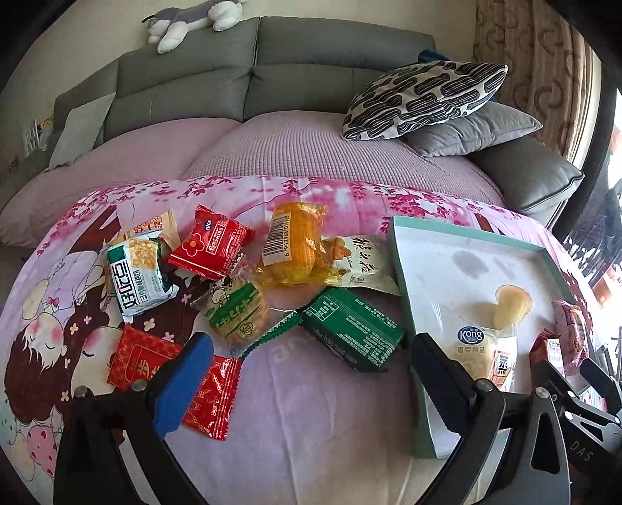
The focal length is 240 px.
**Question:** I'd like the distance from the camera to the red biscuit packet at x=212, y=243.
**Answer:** 196 mm

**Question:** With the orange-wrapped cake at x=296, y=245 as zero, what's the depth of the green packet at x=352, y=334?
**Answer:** -33 mm

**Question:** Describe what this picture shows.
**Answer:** Assorted wrapped snacks lie on a pink patterned cloth beside an open pale green-rimmed box holding a few more items, with dark gripper parts in the foreground and a grey sofa with cushions behind.

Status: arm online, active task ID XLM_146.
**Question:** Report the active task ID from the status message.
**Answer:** XLM_146

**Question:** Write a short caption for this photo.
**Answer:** Wrapped snacks on a pink patterned cloth

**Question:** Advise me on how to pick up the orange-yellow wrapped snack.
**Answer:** Grip it gently to avoid crushing it.

